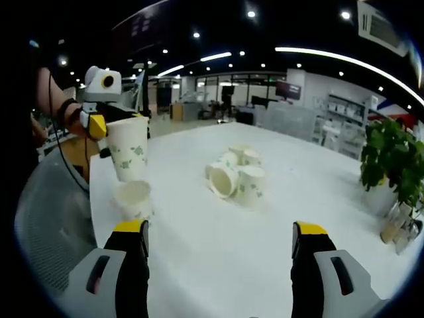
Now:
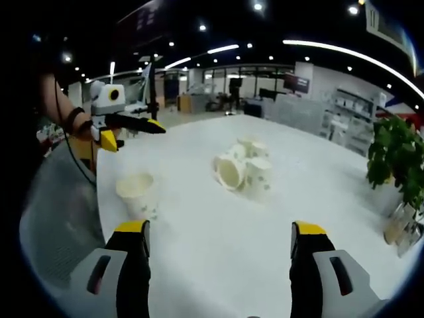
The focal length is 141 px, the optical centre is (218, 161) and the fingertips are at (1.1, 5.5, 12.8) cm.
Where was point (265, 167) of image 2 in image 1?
[257, 175]
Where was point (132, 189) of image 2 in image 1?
[125, 195]
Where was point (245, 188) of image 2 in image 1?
[237, 196]
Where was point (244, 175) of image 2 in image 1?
[236, 183]
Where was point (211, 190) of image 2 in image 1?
[203, 198]
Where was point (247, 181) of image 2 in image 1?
[239, 189]
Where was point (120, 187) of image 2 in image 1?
[113, 192]
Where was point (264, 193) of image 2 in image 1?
[257, 200]
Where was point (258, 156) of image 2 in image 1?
[250, 163]
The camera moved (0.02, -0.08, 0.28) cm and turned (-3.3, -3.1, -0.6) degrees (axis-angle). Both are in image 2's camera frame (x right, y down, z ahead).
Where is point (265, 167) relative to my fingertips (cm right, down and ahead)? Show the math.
Same point in image 1: (257, 175)
Lens distortion: small
Without the rotation = (257, 175) rotated by (3.3, 3.1, 0.6) degrees = (265, 167)
Parallax in x = 265 - 265 = 0 px, too small to triangulate
Depth ≈ 27.3 cm
Right of the camera ≈ 9.4 cm
Down from the camera ≈ 1.2 cm
Offset = (right, down, depth) - fingertips = (9.4, 1.2, 27.3) - (1.1, 5.5, 12.8) = (8.3, -4.3, 14.5) cm
Between the fingers? no
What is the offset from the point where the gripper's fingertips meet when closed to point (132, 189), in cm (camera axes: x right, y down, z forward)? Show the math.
Same point in image 1: (125, 195)
Lens distortion: too large to triangulate
Depth ≈ 20.5 cm
Right of the camera ≈ -14.9 cm
Down from the camera ≈ 4.8 cm
Offset = (right, down, depth) - fingertips = (-14.9, 4.8, 20.5) - (1.1, 5.5, 12.8) = (-16.0, -0.7, 7.7) cm
Between the fingers? no
